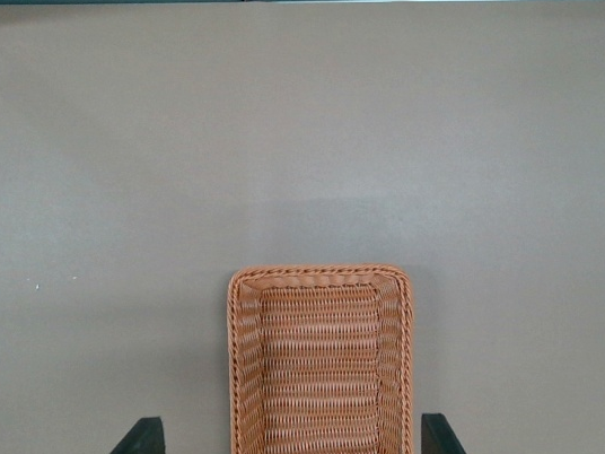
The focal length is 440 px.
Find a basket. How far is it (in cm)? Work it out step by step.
Location: (321, 334)
Endpoints: (230, 391), (411, 388)
Size in the image = √((411 − 230)² + (391 − 388)²) = 181 px
Physical size ≈ 24.2 cm
Distance from the camera = focal length × physical size ÷ size in the image = 440 × 24.2 ÷ 181 = 58.8 cm
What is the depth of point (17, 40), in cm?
62.0
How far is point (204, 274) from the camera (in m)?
0.636
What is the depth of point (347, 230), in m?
0.633
